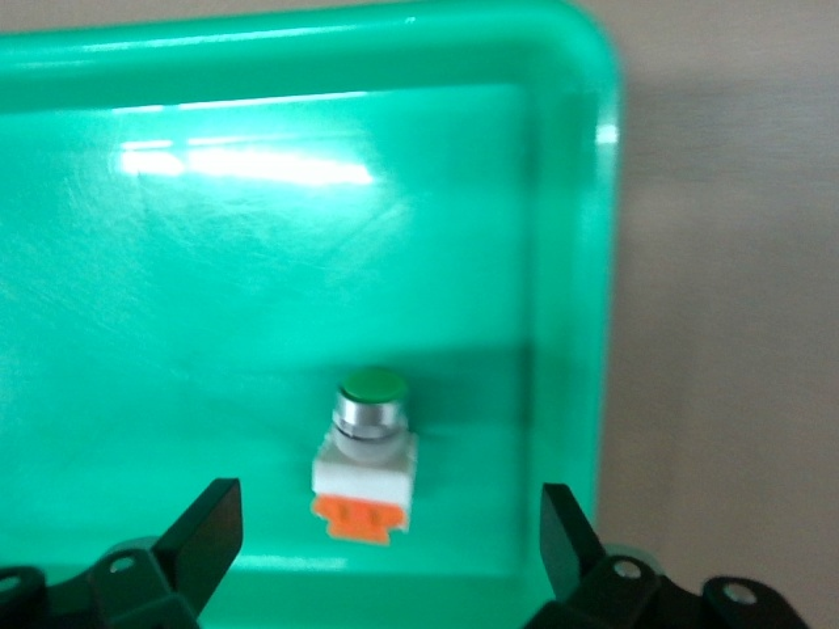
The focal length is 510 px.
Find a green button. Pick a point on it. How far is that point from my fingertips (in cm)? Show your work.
Where the fingertips would meet: at (391, 512), depth: about 16.4 cm
Green button: at (374, 385), depth: about 19.1 cm
Ahead = object depth - fingertip depth = 19.1 - 16.4 = 2.7 cm
Right of the fingertips: about -0.8 cm
Down from the fingertips: about -3.8 cm
Distance = sqrt(ahead^2 + right^2 + down^2) = sqrt(2.7^2 + (-0.8)^2 + (-3.8)^2) = 4.7 cm
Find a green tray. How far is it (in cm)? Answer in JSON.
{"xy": [260, 206], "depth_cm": 18.8}
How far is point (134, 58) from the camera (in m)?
0.157
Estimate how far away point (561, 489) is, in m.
0.143
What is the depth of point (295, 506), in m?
0.232
